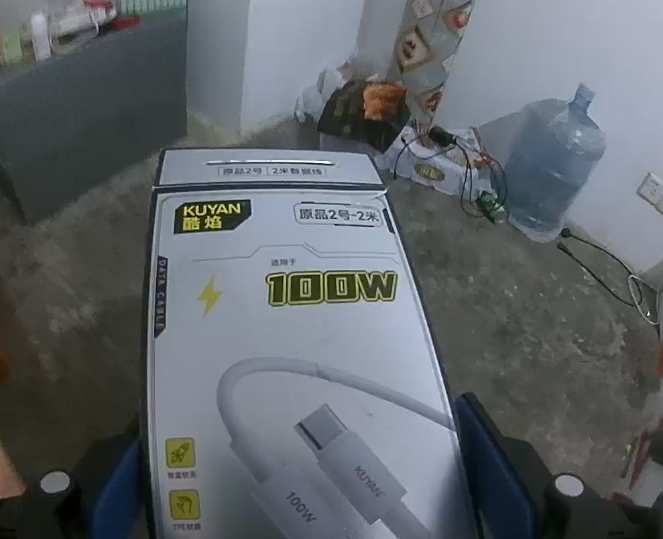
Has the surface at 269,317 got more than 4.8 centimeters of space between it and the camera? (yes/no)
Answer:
Yes
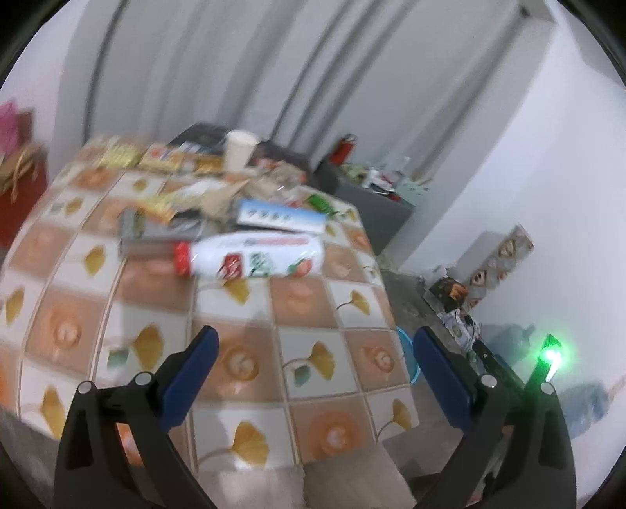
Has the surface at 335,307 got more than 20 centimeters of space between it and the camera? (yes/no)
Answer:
Yes
